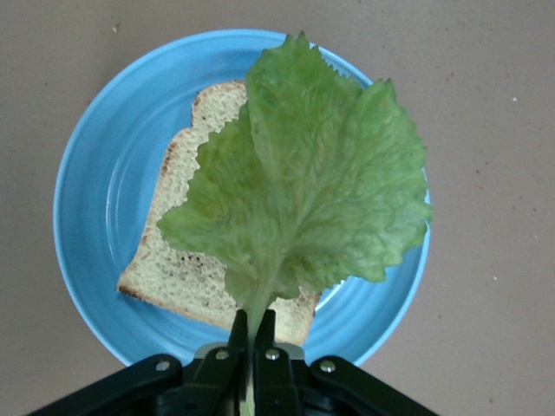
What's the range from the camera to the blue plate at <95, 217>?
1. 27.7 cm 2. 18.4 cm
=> 2.
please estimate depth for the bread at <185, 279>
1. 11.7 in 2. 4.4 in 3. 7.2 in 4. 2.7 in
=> 3.
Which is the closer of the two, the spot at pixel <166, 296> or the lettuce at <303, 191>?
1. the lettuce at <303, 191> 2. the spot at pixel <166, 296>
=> 1.
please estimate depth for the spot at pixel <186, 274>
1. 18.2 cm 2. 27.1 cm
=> 1.
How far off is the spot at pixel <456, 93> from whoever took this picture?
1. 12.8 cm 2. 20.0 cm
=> 2.
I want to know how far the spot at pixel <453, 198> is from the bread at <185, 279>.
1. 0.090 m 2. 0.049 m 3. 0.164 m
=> 3.
